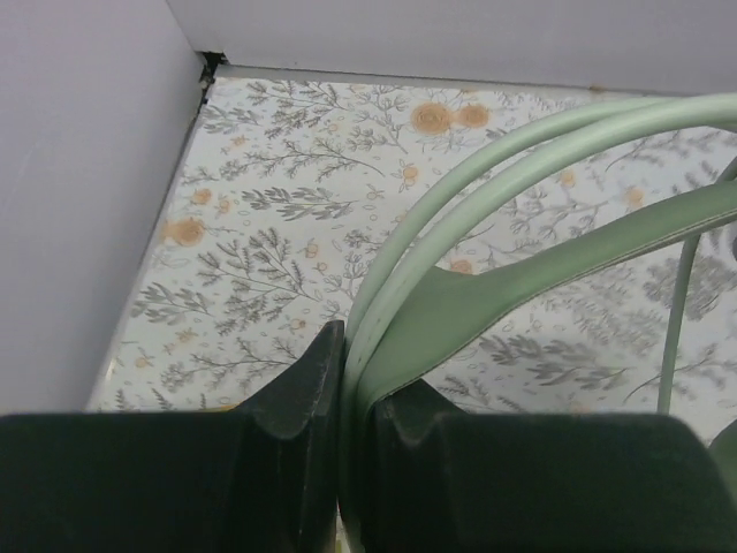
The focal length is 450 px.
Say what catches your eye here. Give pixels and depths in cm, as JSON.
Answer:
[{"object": "flowery cloth", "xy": [288, 173], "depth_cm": 43.3}, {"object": "green headband", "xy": [495, 304], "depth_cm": 9.7}]

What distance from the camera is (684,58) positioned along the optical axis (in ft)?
1.338

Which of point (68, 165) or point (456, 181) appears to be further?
point (68, 165)

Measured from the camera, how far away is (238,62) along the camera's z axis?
0.515 metres

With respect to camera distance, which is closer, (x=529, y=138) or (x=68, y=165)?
(x=529, y=138)

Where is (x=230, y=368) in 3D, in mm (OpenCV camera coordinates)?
(-105, 71, 368)

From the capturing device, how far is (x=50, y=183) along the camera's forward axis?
344 mm

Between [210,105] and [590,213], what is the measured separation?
1.281ft

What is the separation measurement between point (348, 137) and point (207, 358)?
0.244m

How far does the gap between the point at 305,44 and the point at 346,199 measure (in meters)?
0.192

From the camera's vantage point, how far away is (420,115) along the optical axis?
0.442 meters

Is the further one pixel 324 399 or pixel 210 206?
pixel 210 206

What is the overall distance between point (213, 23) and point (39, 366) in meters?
0.373

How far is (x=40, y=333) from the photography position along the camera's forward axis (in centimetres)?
34.8

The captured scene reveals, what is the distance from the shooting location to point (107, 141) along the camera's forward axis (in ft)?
1.299

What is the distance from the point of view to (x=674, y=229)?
0.090 meters

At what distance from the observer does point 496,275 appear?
10.2cm

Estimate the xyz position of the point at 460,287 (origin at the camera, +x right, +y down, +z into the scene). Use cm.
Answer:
(2.4, 0.2, 10.7)
